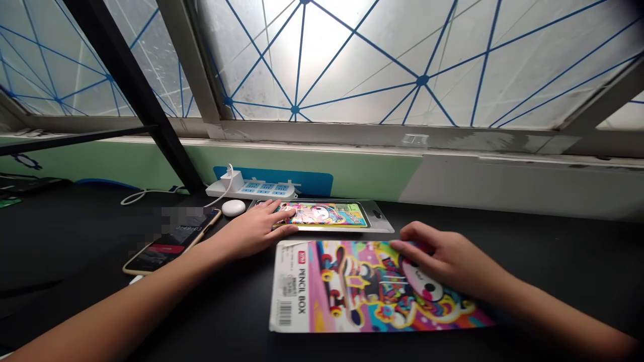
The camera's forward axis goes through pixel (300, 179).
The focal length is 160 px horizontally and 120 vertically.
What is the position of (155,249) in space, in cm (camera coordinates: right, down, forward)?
(-24.9, 15.9, 27.2)

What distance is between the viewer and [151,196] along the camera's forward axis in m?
0.509

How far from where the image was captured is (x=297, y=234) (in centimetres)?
31.1

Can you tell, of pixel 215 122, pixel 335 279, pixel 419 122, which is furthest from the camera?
pixel 215 122

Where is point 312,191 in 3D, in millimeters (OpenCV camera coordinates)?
(35, 46, 467)

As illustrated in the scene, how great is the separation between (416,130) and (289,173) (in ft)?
1.124

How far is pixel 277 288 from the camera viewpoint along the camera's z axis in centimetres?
18.9

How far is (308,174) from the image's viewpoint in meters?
0.439

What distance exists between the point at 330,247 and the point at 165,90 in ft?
2.140

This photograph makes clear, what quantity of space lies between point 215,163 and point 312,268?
0.421 m

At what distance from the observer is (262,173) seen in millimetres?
456

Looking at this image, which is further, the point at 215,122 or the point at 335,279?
the point at 215,122

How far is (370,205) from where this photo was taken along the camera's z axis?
357 millimetres

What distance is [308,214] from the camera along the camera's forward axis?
0.331 m

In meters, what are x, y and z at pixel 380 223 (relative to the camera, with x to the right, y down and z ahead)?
(0.153, 0.114, 0.307)

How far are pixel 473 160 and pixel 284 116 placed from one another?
458 mm

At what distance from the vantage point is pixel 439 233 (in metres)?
0.208

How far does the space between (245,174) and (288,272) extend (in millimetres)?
347

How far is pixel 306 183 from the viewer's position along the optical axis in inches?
17.91

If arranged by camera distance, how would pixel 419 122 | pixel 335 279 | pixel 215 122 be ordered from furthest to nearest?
1. pixel 215 122
2. pixel 419 122
3. pixel 335 279

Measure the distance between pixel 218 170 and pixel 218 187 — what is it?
7.7 centimetres
